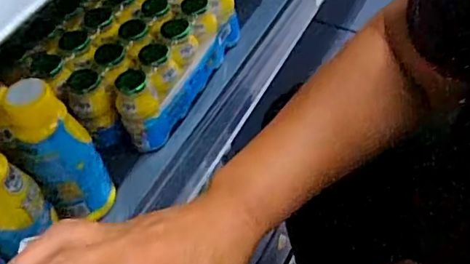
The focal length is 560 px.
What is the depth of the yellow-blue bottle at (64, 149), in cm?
52.6
